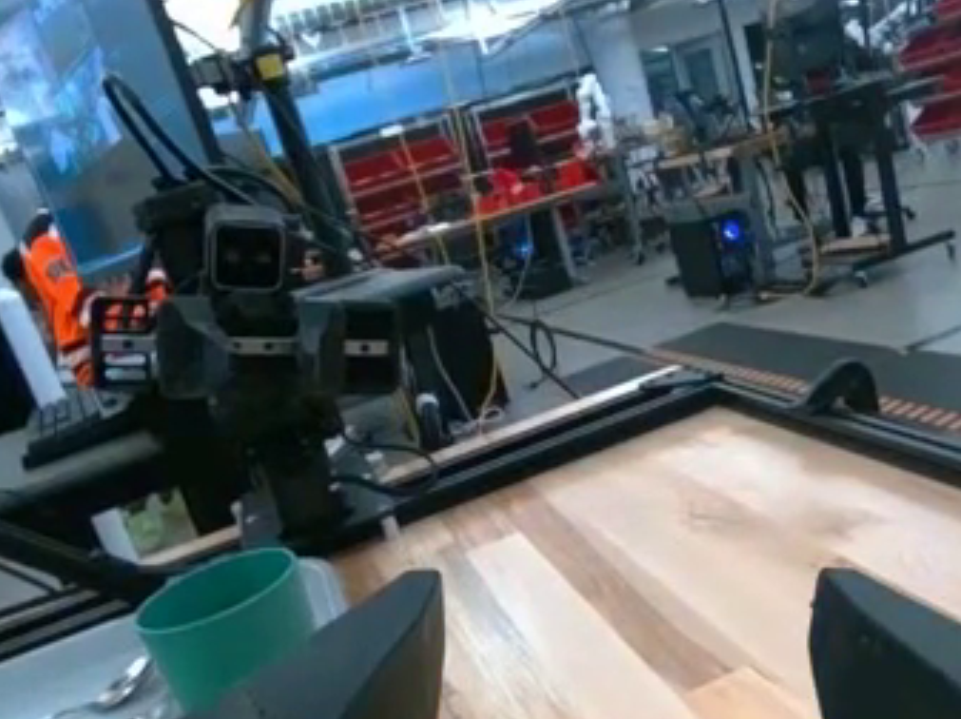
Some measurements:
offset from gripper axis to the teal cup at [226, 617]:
left 15.2 cm, down 15.8 cm
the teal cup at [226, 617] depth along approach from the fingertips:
26.3 cm
